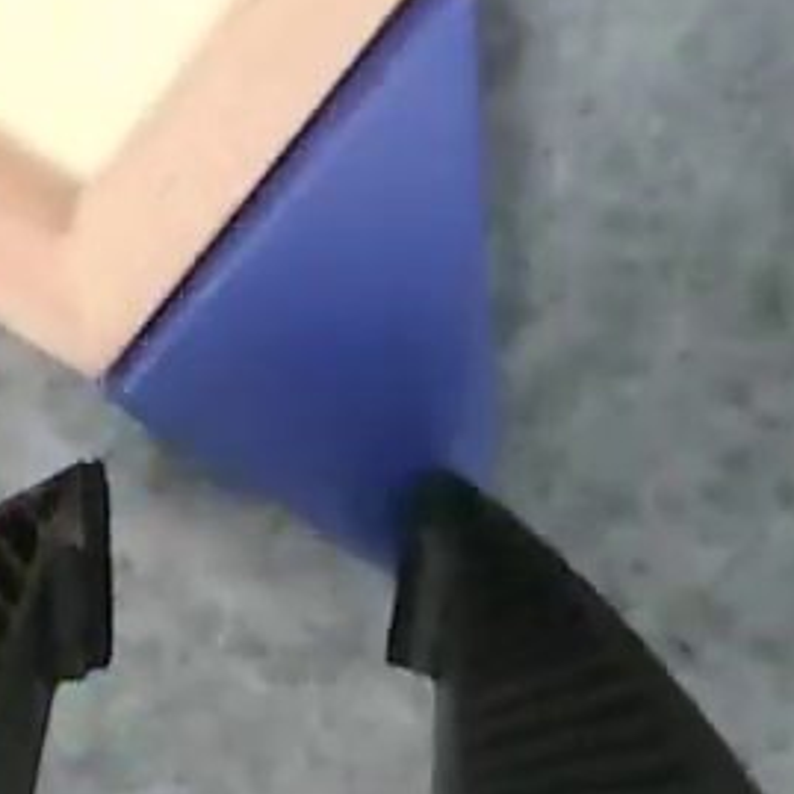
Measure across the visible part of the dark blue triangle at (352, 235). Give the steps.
Actual size ≈ 2.4 cm
Opposite edges: (272, 171), (494, 348)
Apparent size = √((494 - 272)² + (348 - 171)²) = 284 px
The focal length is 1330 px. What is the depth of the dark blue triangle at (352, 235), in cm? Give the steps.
Depth = focal length · actual size / apparent size = 1330 · 2.4 / 284 = 11.2 cm
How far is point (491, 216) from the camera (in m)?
0.120
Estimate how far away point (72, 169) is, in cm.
11.2
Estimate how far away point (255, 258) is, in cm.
11.0
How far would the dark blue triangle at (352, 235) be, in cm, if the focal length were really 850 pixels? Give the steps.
Depth = focal length · actual size / apparent size = 850 · 2.4 / 284 = 7.2 cm
